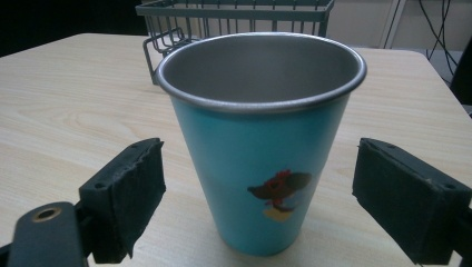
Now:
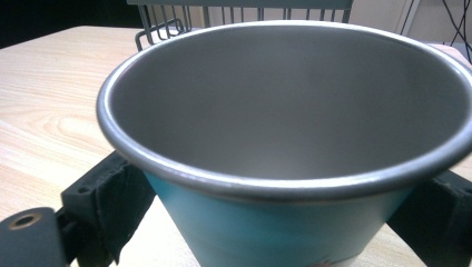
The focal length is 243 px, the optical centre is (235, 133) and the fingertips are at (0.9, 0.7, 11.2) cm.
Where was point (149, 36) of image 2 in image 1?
[155, 42]
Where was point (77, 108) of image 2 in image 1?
[92, 105]
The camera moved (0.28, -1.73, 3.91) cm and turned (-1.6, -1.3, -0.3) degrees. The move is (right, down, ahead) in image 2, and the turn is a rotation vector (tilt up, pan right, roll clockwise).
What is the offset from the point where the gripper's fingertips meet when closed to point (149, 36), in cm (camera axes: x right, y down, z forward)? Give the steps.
Same point in image 1: (155, 42)
Lens distortion: small
With the camera's turn undone = (155, 42) rotated by (1.6, 1.3, 0.3) degrees = (161, 34)
Parallax in x = 161 - 149 = 12 px
Pixels from centre = 161 - 235 = -74 px
Depth = (focal length * move right - pixels from centre * move ahead) / parallax = (243 * 0.28 - (-74) * 3.91) / 12 = (68.04 - (-289.34)) / 12 = 357.38 / 12 = 29.8 cm
Right of the camera = (x - centre x) * depth / focal length = (149 - 235) * 29.8 / 243 = -10.5 cm
Down from the camera = (y - centre y) * depth / focal length = (36 - 133) * 29.8 / 243 = -11.9 cm
From the fingertips = (right, down, depth) - fingertips = (-10.5, -11.9, 29.8) - (0.9, 0.7, 11.2) = (-11.4, -12.6, 18.6) cm
Between the fingers? no
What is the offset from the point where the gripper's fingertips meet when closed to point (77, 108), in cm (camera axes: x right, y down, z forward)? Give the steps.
Same point in image 1: (92, 105)
Lens distortion: small
With the camera's turn undone = (92, 105) rotated by (1.6, 1.3, 0.3) degrees = (99, 98)
Parallax in x = 99 - 77 = 22 px
Pixels from centre = 99 - 235 = -136 px
Depth = (focal length * move right - pixels from centre * move ahead) / parallax = (243 * 0.28 - (-136) * 3.91) / 22 = (68.04 - (-531.76)) / 22 = 599.8 / 22 = 27.3 cm
Right of the camera: about -18.0 cm
Down from the camera: about -2.8 cm
From the fingertips = (right, down, depth) - fingertips = (-18.0, -2.8, 27.3) - (0.9, 0.7, 11.2) = (-18.9, -3.5, 16.1) cm
Between the fingers? no
